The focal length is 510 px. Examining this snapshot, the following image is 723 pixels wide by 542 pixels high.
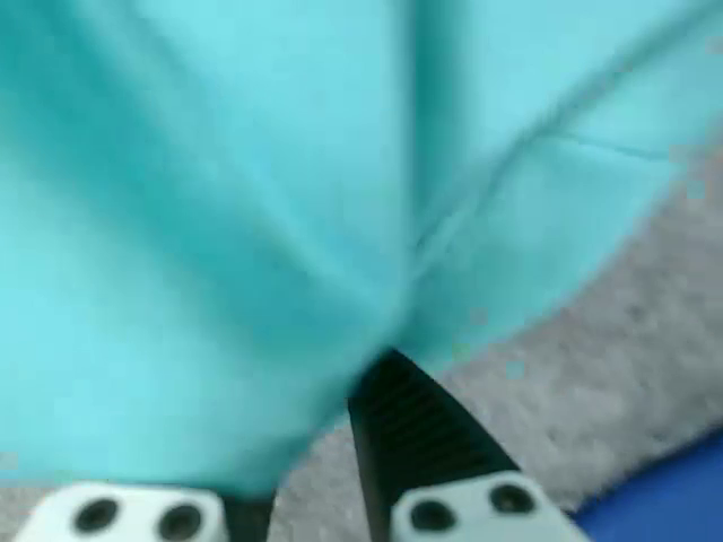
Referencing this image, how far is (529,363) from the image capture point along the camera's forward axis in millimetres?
163

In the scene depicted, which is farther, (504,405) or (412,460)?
(504,405)

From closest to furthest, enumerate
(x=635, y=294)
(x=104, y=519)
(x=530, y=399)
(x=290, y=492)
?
(x=104, y=519), (x=635, y=294), (x=530, y=399), (x=290, y=492)

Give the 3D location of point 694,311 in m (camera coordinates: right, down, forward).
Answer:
(0.099, 0.014, 0.150)

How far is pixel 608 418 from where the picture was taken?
0.172 m

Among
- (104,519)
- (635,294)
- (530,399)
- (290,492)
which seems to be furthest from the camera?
(290,492)

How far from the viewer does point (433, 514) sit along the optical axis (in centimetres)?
7.7

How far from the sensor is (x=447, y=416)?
98mm

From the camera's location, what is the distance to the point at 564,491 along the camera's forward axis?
0.190 meters

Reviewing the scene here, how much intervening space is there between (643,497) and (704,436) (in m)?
0.029

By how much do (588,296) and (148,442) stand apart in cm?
12.3

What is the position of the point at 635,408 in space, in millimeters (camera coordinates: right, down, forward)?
(92, 47, 169)

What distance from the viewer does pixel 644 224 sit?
0.136m

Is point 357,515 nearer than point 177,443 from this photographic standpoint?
No

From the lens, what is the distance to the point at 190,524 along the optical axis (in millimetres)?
76

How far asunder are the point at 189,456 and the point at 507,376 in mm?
113

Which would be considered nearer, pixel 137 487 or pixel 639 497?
pixel 137 487

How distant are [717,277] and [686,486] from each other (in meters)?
0.076

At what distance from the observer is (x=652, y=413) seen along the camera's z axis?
170 millimetres

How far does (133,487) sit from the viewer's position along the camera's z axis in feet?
0.256

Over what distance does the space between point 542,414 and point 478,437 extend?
0.093 metres

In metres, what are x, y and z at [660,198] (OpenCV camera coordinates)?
(0.078, -0.017, 0.132)

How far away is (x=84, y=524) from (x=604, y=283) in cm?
13.6
